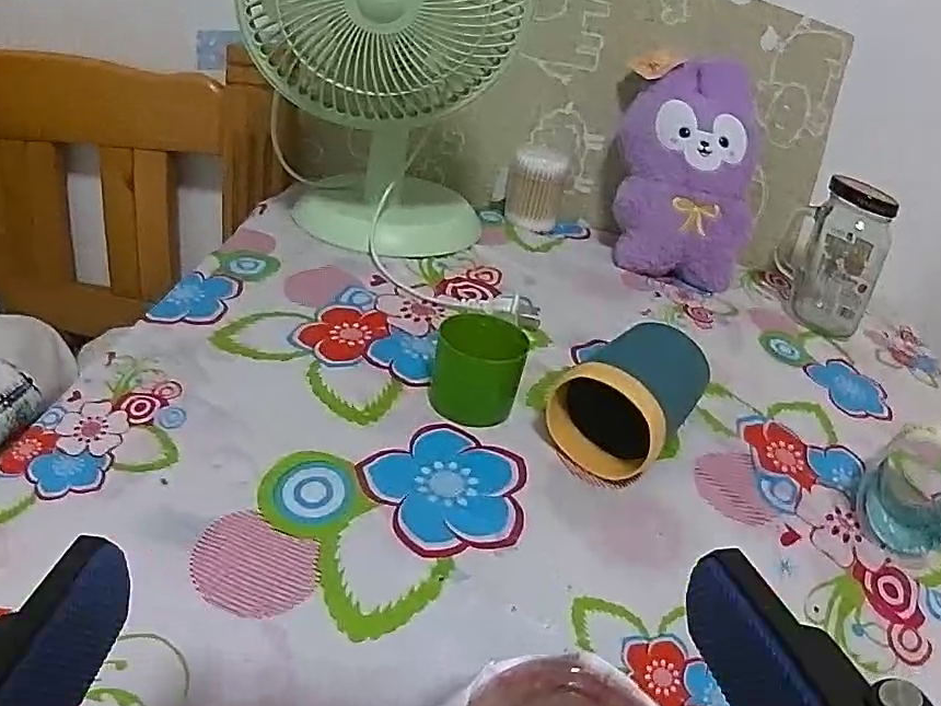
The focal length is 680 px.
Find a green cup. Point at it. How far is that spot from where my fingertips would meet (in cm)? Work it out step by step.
Where the fingertips would meet: pixel (402, 526), depth ≈ 13.1 cm
Green cup: pixel (481, 371), depth ≈ 36.1 cm
Forward = object depth − fingertip depth = 36.1 − 13.1 = 23.0 cm
Right of the fingertips ≈ 4.2 cm
Down from the fingertips ≈ -2.4 cm
Straight-line distance = √(forward² + right² + down²) = √(23.0² + 4.2² + (-2.4)²) = 23.5 cm
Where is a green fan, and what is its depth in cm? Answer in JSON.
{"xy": [384, 47], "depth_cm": 44.0}
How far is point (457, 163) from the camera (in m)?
0.689
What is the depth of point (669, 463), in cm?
36.9
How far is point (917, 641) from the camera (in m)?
0.252
